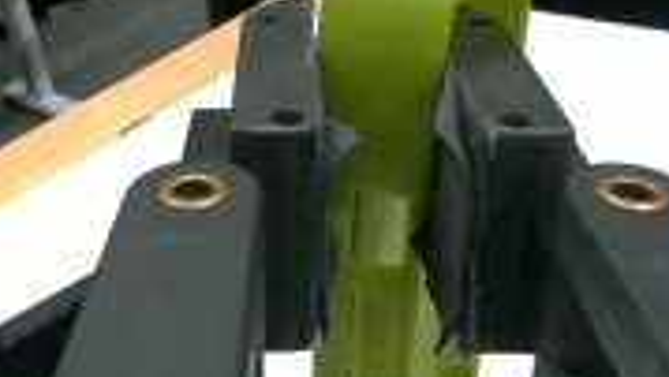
The estimated distance from the spot at (76, 244) to the case at (416, 27) is 36.7 cm.
The distance from the spot at (80, 199) to the spot at (416, 218) is 39.1 cm.
As the crow flies, the spot at (495, 125) to the spot at (192, 13) is 235.9 cm.
Of the case at (416, 27) and the spot at (110, 128), the lower depth value goes to the case at (416, 27).
Measured from the camera, the spot at (495, 125) is 8.4 cm away.
The distance from the camera to the spot at (192, 13) is 234.4 cm.
